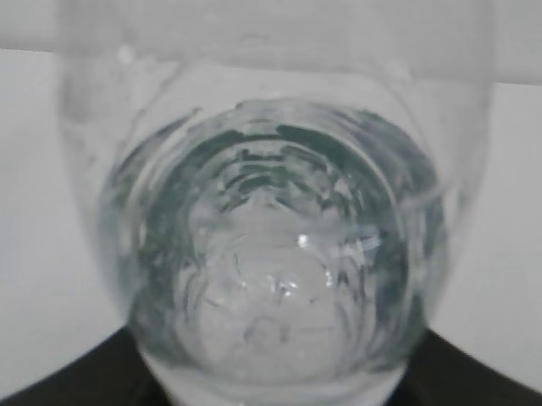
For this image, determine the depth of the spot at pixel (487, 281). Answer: 258 mm
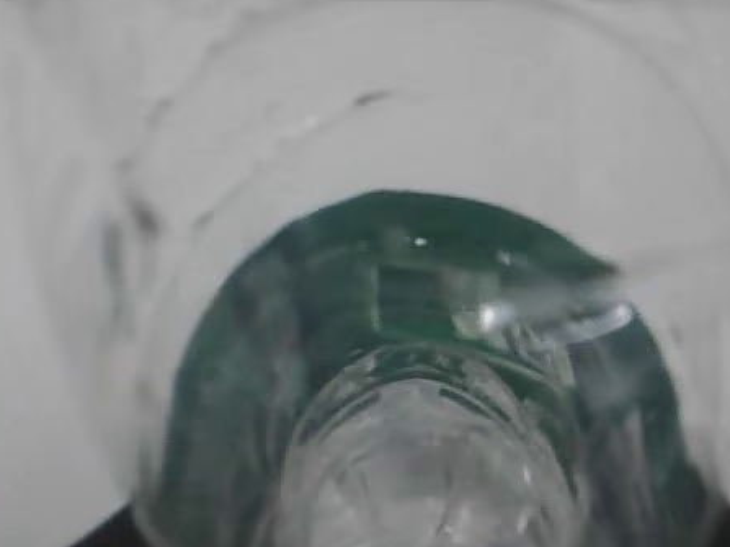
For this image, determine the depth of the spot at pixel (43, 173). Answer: 288 mm
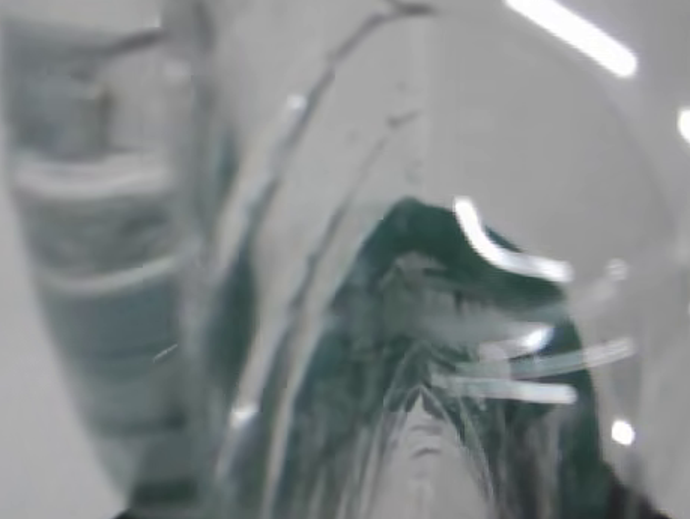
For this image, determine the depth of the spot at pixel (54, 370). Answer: 334 mm
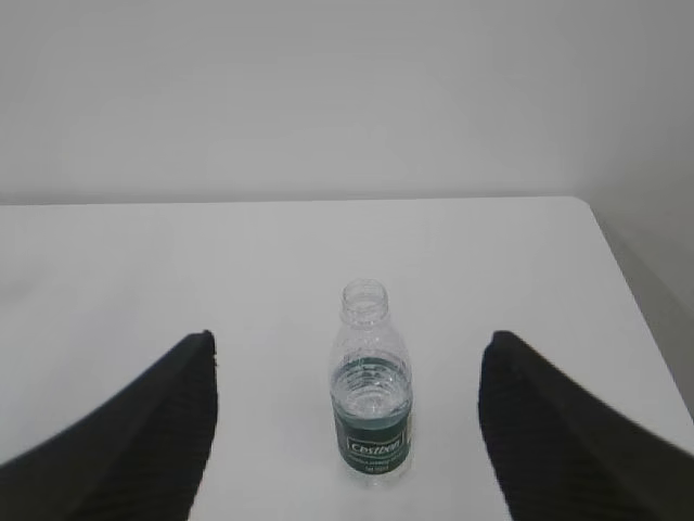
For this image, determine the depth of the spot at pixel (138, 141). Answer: 750 mm
